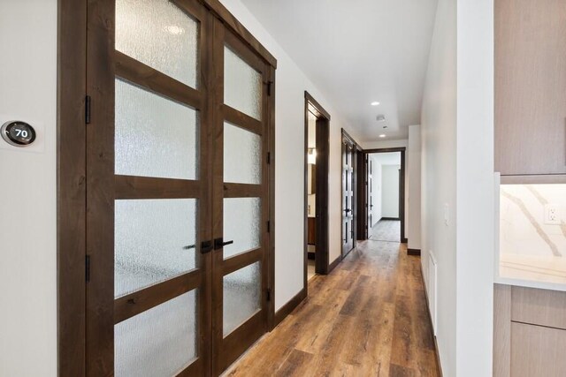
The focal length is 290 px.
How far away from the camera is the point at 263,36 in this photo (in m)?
2.41

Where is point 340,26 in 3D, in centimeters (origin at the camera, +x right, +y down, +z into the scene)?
(47, -132, 234)

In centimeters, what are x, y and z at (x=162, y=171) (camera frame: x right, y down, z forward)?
(-63, -9, 150)

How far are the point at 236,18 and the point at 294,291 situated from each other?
2.58m

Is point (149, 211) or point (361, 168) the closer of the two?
point (149, 211)

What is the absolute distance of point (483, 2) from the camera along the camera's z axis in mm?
1340

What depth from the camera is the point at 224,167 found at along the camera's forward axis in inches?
77.3

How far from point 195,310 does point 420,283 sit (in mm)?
3224

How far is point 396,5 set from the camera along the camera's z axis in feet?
6.81

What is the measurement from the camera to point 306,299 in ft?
10.9

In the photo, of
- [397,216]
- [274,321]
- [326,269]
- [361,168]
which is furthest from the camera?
[397,216]

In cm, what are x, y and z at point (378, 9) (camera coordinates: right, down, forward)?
(70, -132, 211)

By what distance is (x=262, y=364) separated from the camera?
6.79ft

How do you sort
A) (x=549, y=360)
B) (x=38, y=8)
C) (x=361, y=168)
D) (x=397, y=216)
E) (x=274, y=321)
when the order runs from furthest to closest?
(x=397, y=216) → (x=361, y=168) → (x=274, y=321) → (x=549, y=360) → (x=38, y=8)

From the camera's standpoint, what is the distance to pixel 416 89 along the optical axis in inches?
148

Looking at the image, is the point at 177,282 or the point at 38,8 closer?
the point at 38,8

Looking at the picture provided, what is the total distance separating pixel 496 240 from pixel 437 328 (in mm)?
1201

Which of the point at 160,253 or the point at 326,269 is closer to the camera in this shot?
the point at 160,253

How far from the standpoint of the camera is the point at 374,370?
201cm

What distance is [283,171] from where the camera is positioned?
9.17 ft

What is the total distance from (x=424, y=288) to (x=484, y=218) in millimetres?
2577

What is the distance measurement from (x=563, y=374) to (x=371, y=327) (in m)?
1.51

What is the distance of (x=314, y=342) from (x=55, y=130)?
228cm
